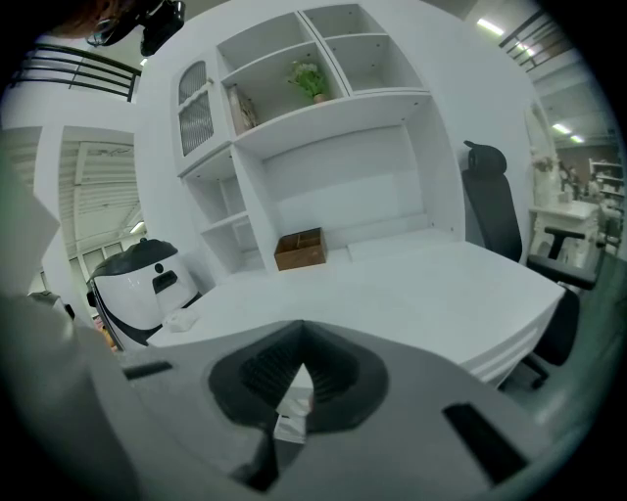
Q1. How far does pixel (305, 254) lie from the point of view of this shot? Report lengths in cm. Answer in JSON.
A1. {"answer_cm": 53}

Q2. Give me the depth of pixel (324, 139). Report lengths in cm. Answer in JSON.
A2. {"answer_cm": 55}

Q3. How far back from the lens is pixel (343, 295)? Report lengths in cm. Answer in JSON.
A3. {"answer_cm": 31}

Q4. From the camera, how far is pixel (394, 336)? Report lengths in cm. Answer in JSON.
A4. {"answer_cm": 18}

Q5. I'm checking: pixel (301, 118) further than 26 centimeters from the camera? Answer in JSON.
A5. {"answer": true}

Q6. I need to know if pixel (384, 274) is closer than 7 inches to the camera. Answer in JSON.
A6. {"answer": false}

